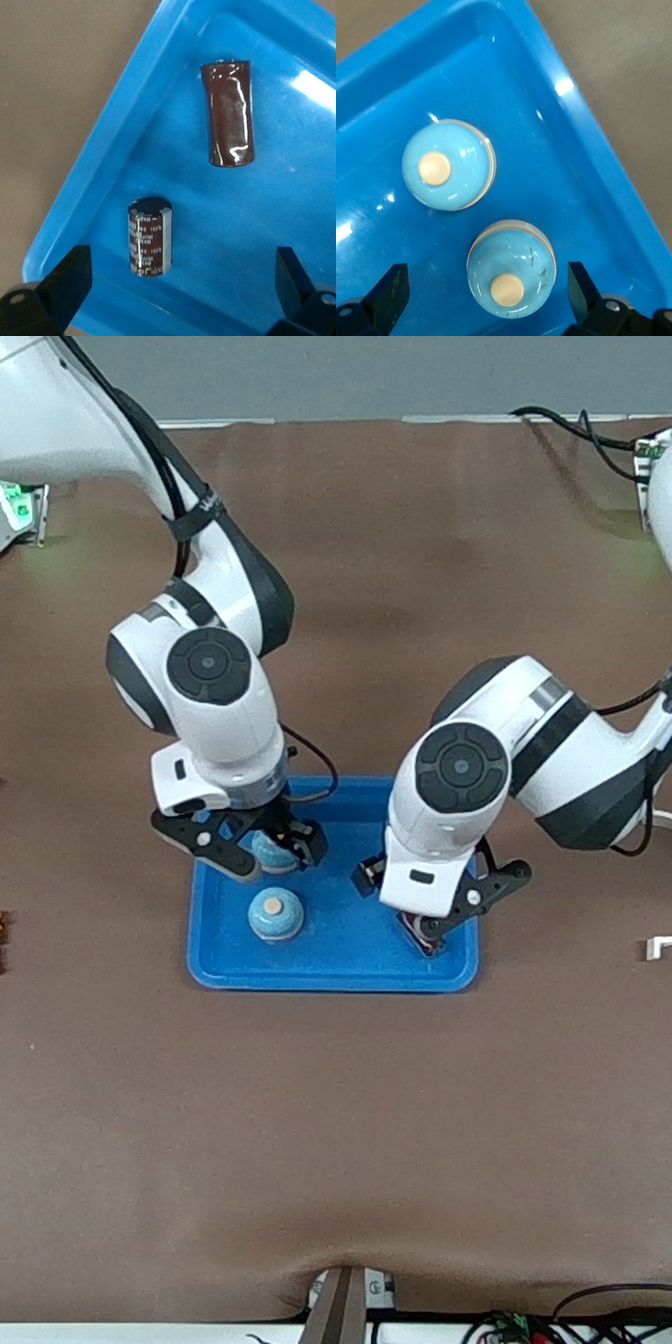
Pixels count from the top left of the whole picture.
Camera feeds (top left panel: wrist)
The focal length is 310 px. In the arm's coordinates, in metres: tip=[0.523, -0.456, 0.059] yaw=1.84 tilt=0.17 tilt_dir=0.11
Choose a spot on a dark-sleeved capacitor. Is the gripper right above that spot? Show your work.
Dark-sleeved capacitor: pixel (150, 235)
Spot straight below the gripper: (191, 208)
Offset right in the image ≈ -0.025 m
Offset up in the image ≈ -0.005 m
Image right, in the arm's axes = (cos(yaw), sin(yaw)) = (cos(1.84), sin(1.84)) = (-0.266, 0.964)
Image up, in the arm's axes = (-sin(yaw), cos(yaw)) = (-0.964, -0.266)
Move = offset right · image right + offset up · image up = -0.025 · (-0.266, 0.964) + (-0.005) · (-0.964, -0.266) = (0.011, -0.023) m
Goal = tip + move = (0.523, -0.456) + (0.011, -0.023) = (0.534, -0.479) m
Distance to move = √(0.011² + (-0.023)²) = 0.025 m
Lined up (within 0.02 m)? 0.025 ≥ 0.02, so no
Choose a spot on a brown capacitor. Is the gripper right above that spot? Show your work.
Brown capacitor: pixel (229, 113)
Spot straight below the gripper: (191, 208)
Offset right in the image ≈ 0.025 m
Offset up in the image ≈ 0.073 m
Image right, in the arm's axes = (cos(yaw), sin(yaw)) = (cos(1.84), sin(1.84)) = (-0.266, 0.964)
Image up, in the arm's axes = (-sin(yaw), cos(yaw)) = (-0.964, -0.266)
Move = offset right · image right + offset up · image up = 0.025 · (-0.266, 0.964) + 0.073 · (-0.964, -0.266) = (-0.077, 0.005) m
Goal = tip + move = (0.523, -0.456) + (-0.077, 0.005) = (0.446, -0.451) m
Distance to move = √((-0.077)² + 0.005²) = 0.077 m
Lined up (within 0.02 m)? 0.077 ≥ 0.02, so no
